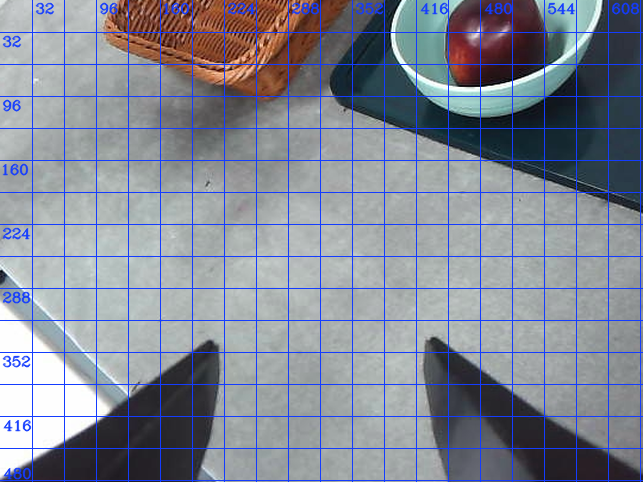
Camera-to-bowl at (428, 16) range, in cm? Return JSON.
{"result_cm": 36.2}

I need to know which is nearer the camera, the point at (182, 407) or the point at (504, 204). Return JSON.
{"result": "point at (182, 407)"}

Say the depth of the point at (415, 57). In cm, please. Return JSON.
{"result_cm": 34.9}

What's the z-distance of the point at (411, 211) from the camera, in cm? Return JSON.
{"result_cm": 34.7}

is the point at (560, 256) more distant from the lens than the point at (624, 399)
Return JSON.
{"result": true}

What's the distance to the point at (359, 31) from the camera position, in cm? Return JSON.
{"result_cm": 43.9}

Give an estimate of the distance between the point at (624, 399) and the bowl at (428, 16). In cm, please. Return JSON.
{"result_cm": 26.0}

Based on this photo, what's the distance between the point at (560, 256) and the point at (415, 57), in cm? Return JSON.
{"result_cm": 15.5}

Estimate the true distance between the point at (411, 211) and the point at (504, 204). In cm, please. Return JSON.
{"result_cm": 5.7}

